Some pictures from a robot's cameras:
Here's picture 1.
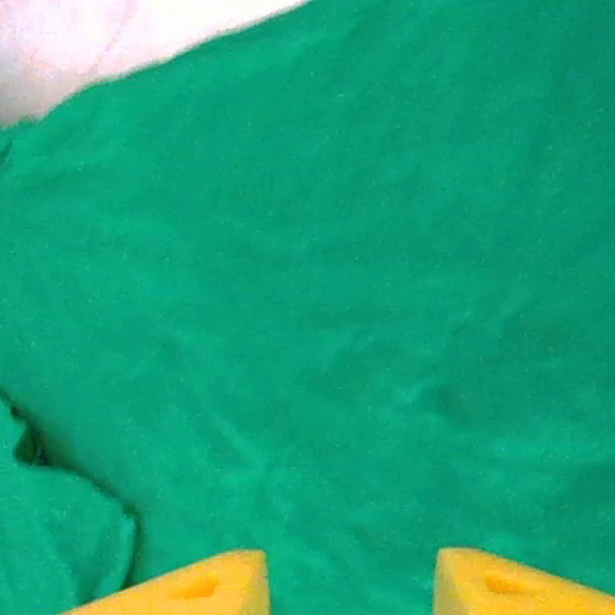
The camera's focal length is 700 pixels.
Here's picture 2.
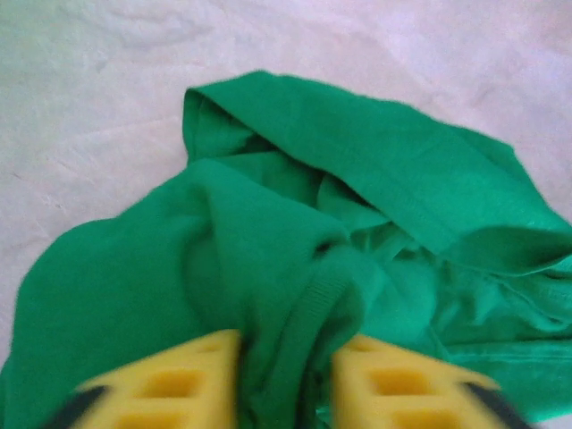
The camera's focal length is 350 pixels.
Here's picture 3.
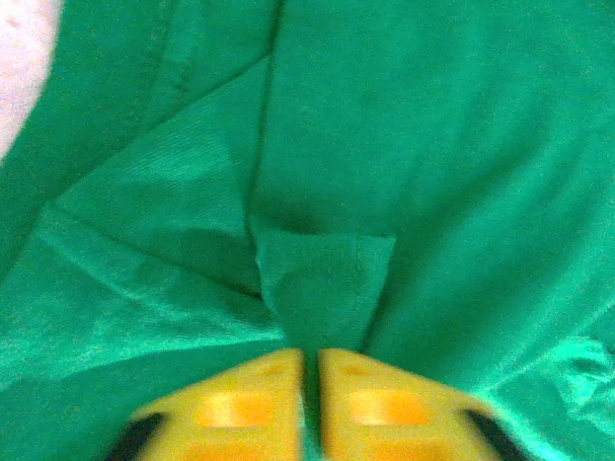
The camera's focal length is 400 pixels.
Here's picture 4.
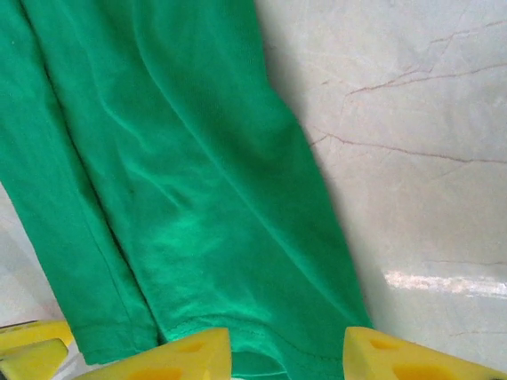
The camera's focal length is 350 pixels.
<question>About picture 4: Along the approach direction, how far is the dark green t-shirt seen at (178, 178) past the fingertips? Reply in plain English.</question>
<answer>0.07 m or so.</answer>
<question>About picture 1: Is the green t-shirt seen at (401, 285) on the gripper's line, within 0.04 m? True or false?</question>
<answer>true</answer>
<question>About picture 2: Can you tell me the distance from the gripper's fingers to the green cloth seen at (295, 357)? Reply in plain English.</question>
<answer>Estimated at 0.02 m.</answer>
